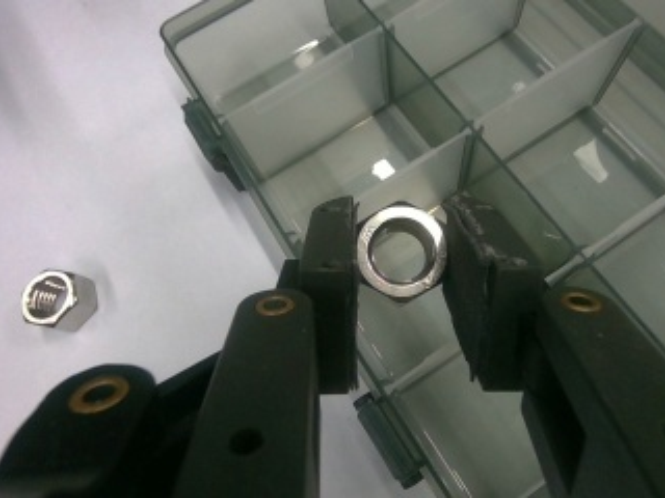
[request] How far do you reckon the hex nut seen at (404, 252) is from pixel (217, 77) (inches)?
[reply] 4.1 inches
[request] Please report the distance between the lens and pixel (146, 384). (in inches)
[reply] 2.5 inches
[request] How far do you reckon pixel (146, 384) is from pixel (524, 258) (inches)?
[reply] 2.4 inches
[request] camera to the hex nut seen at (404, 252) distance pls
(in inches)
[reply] 6.4 inches
